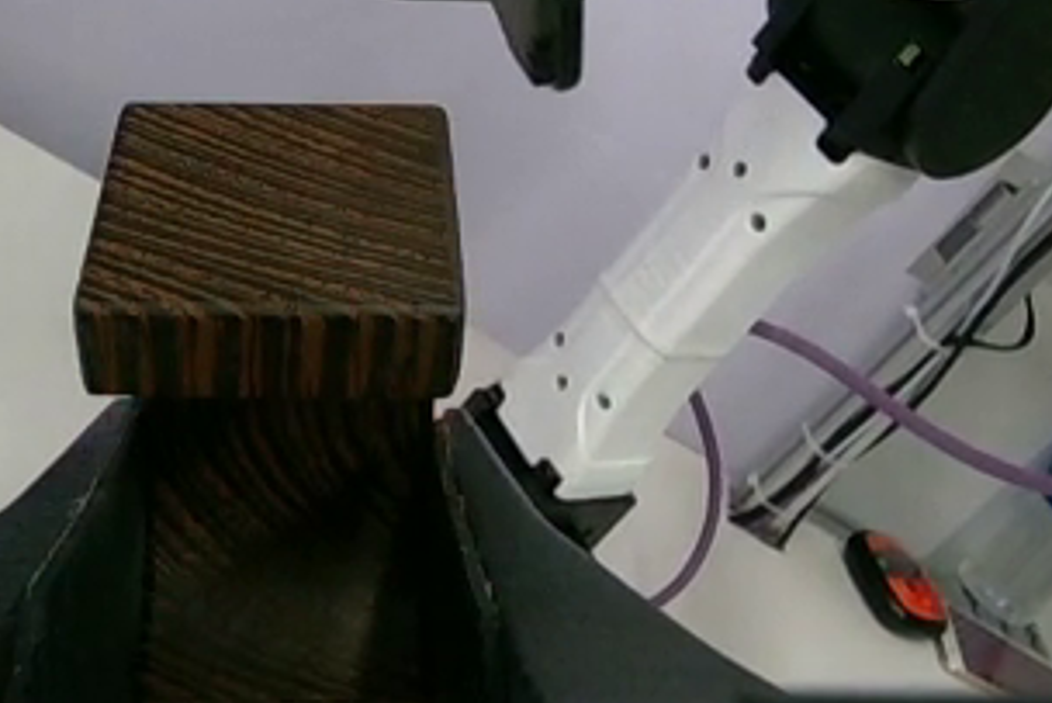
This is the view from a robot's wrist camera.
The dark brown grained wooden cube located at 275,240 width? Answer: 30 mm
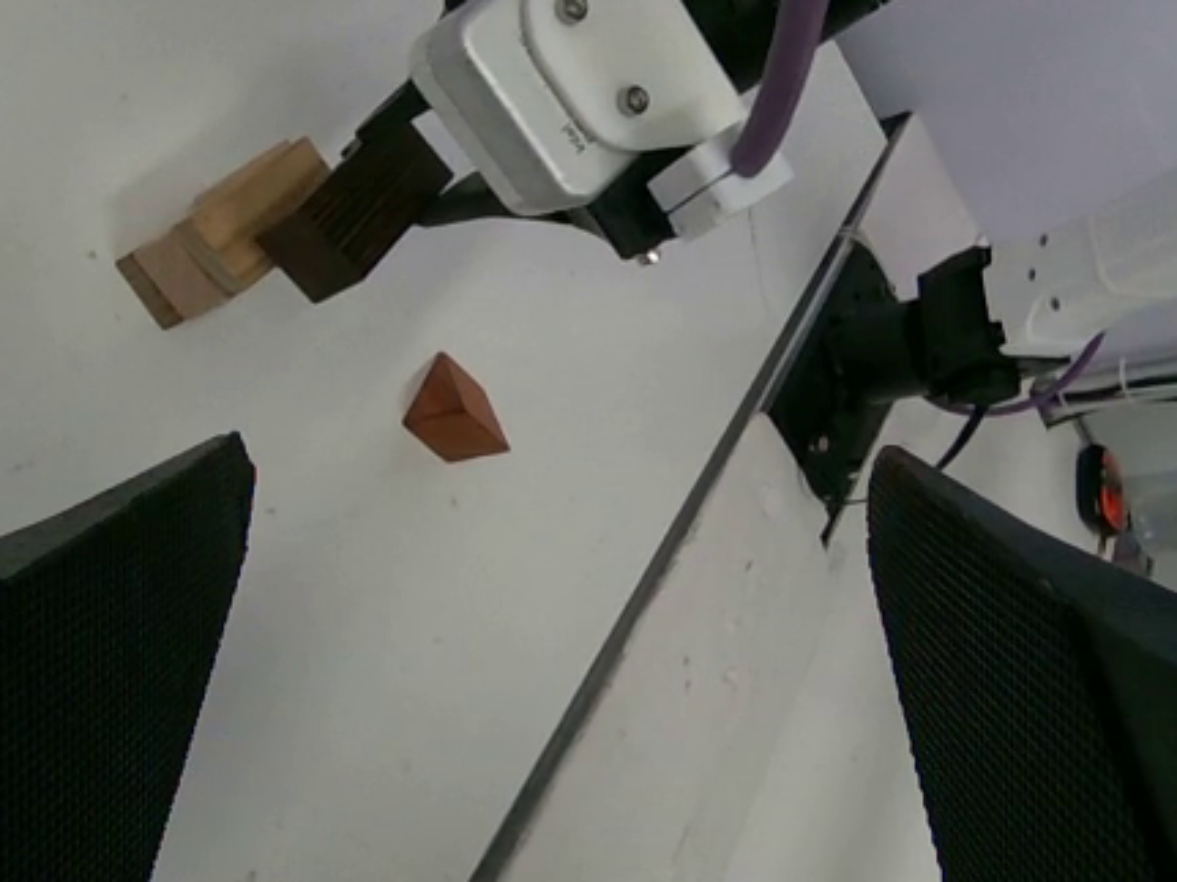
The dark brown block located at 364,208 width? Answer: 29 mm
